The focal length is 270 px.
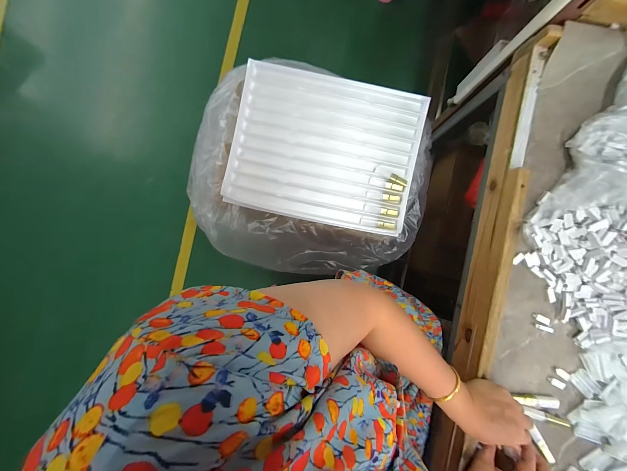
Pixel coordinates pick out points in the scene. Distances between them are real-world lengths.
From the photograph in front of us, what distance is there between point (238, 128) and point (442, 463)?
29.20 inches

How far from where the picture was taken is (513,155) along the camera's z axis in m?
0.43

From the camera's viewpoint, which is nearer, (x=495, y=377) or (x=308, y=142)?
(x=495, y=377)

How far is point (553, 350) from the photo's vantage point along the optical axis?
0.42 metres

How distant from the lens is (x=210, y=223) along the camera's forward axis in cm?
65.2

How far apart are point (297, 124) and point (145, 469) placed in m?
0.61

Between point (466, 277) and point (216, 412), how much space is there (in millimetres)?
497

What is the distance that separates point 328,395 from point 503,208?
413 millimetres

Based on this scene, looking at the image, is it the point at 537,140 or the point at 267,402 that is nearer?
the point at 267,402

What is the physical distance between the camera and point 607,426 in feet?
1.34

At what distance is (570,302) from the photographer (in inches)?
16.60

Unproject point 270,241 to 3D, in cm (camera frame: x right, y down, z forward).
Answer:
(-10.4, 1.4, 63.7)

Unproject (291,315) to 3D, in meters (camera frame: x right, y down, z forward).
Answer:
(-0.016, 0.058, 0.194)

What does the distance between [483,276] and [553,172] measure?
200 mm

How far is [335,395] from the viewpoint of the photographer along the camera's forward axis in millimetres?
186

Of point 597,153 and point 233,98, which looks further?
point 233,98

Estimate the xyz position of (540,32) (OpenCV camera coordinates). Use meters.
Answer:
(0.366, -0.326, 0.428)

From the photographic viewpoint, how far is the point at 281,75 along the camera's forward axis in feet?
1.95

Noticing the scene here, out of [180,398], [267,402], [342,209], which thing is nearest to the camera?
[180,398]

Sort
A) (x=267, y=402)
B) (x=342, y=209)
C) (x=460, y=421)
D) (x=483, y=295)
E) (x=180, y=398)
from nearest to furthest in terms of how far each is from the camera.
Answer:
(x=180, y=398) → (x=267, y=402) → (x=460, y=421) → (x=483, y=295) → (x=342, y=209)

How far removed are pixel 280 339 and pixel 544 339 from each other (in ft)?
1.58

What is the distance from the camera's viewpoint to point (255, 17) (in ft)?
3.59

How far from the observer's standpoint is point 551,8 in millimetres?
408
